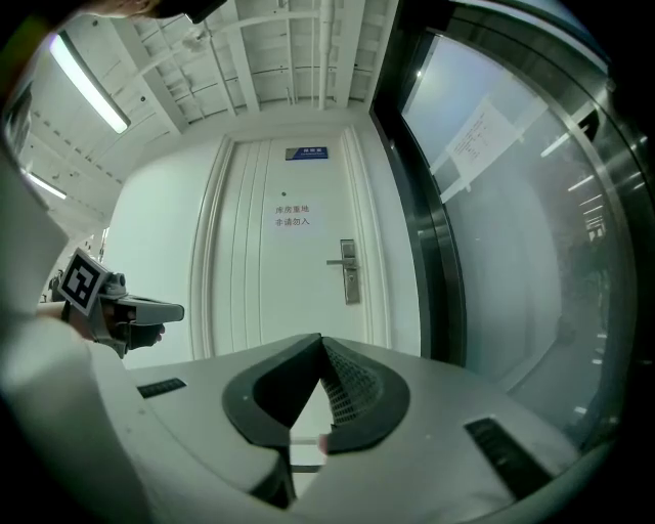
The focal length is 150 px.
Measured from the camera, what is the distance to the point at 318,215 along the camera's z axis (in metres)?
0.851

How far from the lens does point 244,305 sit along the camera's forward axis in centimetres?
71.8

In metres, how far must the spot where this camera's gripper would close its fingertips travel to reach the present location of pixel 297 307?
0.669

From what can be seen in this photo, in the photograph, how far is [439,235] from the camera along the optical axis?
0.727 meters

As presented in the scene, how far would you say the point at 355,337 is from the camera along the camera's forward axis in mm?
719

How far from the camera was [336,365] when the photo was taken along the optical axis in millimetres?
84

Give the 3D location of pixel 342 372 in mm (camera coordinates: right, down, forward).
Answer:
(9, 65, 79)

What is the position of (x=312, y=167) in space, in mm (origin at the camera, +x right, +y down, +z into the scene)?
(-91, -616, 924)

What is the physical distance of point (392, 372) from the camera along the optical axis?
6.1cm

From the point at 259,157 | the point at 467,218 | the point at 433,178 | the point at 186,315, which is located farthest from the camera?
the point at 259,157

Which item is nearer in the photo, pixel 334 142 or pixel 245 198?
pixel 245 198

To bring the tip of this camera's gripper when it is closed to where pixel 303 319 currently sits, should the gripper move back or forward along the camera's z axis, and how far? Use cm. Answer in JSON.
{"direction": "forward", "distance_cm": 61.8}

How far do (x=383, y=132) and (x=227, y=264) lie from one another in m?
1.412

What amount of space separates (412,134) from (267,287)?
4.378ft

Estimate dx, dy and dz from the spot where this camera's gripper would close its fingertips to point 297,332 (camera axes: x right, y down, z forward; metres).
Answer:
(-0.136, 0.297, 0.603)

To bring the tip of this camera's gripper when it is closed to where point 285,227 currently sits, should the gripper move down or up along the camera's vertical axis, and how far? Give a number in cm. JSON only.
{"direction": "up", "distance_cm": 23.4}

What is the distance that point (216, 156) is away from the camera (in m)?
0.856

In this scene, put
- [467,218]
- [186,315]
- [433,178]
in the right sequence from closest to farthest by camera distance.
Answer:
1. [467,218]
2. [186,315]
3. [433,178]

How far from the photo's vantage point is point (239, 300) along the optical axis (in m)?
0.721

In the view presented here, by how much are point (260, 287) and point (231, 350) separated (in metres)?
0.376

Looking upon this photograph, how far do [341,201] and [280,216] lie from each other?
364mm

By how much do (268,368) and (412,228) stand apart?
0.930 meters

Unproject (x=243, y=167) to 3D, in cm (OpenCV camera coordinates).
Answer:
(-57.8, -64.8, 89.8)

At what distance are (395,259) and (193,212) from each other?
1223 mm

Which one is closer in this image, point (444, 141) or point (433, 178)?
point (444, 141)

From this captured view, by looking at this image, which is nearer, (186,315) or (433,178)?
(186,315)

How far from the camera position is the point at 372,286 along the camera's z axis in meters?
0.743
